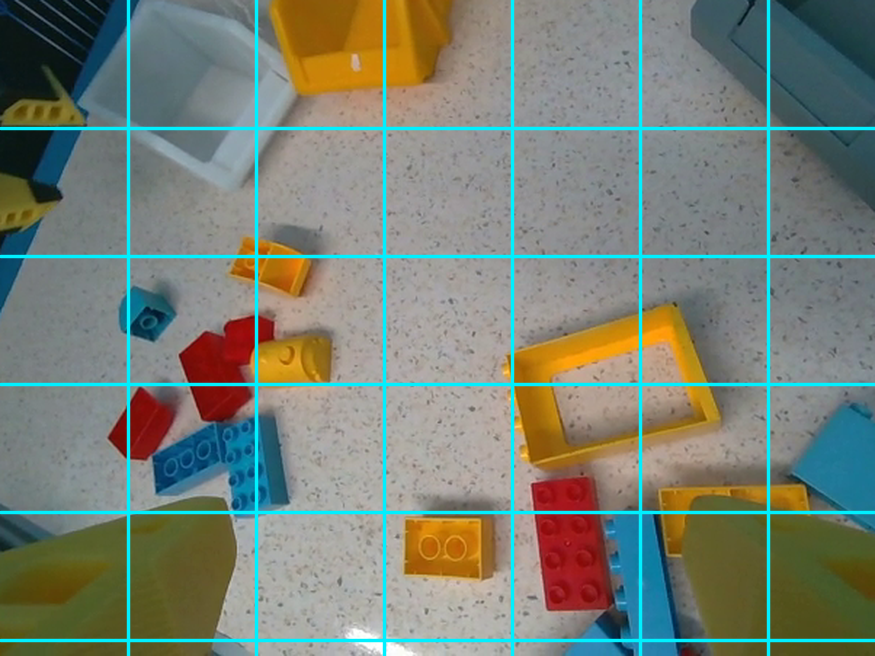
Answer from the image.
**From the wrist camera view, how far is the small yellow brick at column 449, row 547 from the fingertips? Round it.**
around 24 cm

